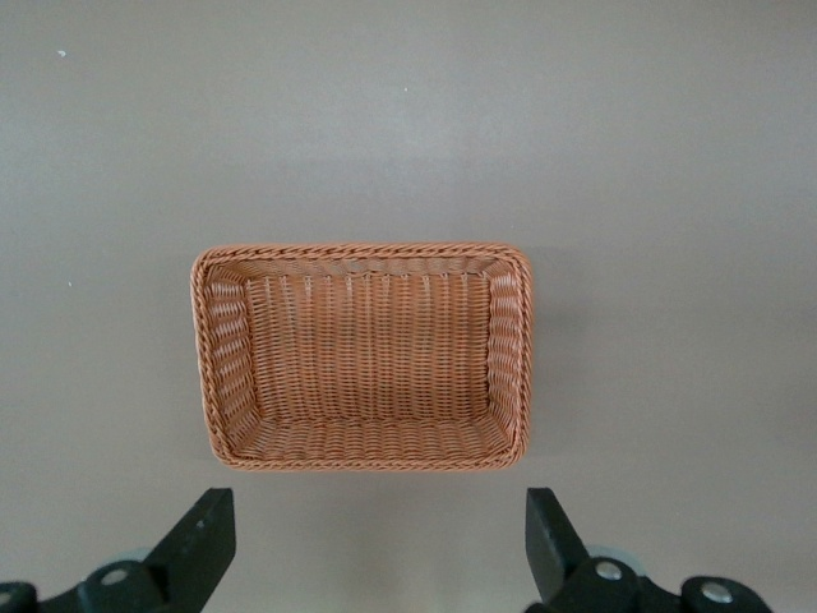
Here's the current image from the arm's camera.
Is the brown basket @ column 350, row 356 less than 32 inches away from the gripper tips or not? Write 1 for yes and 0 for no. 1
